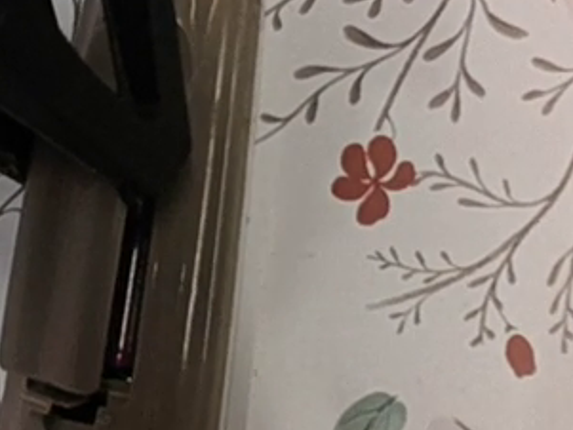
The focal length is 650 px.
Less than 0.07 m between the lens and pixel (39, 274)?
No.

Between pixel (335, 162) and pixel (37, 212), what's closest to the camera?
Pixel (37, 212).

How far into the scene is pixel (223, 345), counting from the camera? Round it.
0.13 m.

For this photo, is pixel (16, 387) or pixel (353, 18) closer to the camera?
Pixel (16, 387).

I want to know how far pixel (151, 335) is from the camera. Round it.
0.12 m.

How long would a straight line from pixel (223, 345) to pixel (39, 274) be? Round it.
0.04 m.

